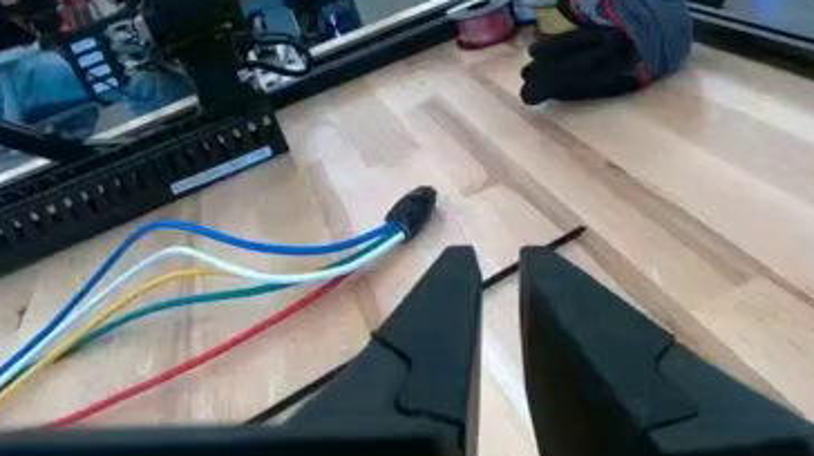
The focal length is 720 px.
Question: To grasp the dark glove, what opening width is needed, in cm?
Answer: ~5.0 centimetres

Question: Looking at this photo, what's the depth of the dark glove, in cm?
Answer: ~51.2 centimetres

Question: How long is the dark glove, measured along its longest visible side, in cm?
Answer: ~8.4 centimetres

